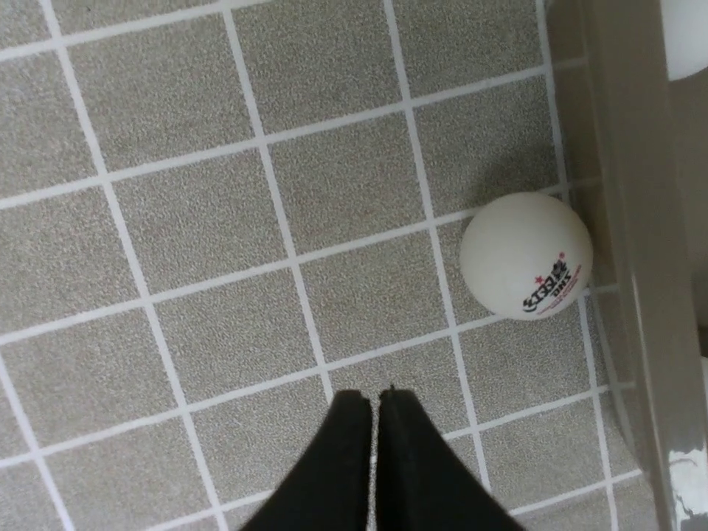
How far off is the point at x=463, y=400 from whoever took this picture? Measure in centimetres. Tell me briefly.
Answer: Roughly 24.0 cm.
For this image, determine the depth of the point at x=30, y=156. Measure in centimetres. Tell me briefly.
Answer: Approximately 19.6 cm.
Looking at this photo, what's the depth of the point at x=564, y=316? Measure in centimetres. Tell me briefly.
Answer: 23.9 cm, roughly.
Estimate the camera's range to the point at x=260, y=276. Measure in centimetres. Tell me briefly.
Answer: The depth is 21.6 cm.
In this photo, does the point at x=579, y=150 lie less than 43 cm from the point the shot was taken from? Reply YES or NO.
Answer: YES
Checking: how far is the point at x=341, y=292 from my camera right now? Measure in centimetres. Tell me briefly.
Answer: I'd say 22.2 cm.
